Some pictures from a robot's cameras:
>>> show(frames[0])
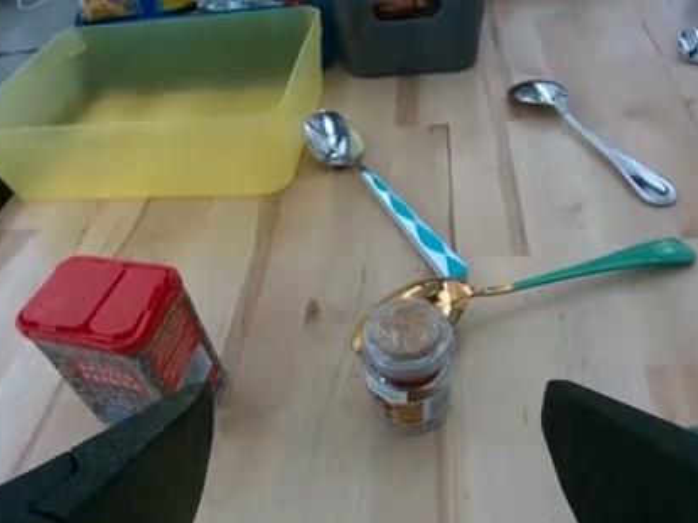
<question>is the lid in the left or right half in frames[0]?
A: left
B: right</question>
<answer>A</answer>
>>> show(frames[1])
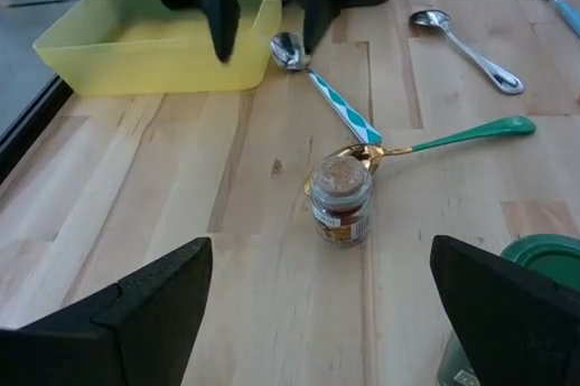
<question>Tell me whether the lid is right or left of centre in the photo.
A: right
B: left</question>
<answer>A</answer>
